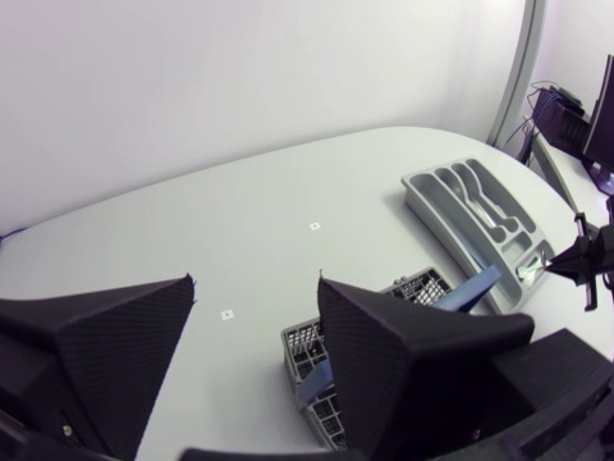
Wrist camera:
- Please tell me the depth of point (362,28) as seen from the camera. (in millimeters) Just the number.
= 579
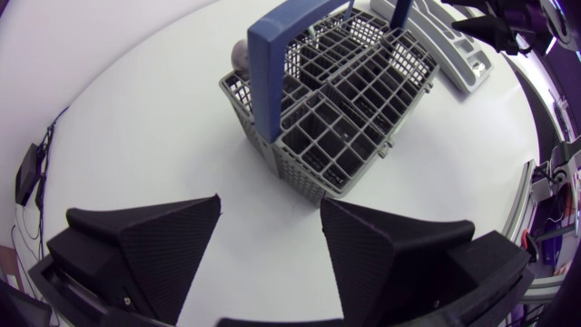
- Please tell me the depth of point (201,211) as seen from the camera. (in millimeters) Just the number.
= 85
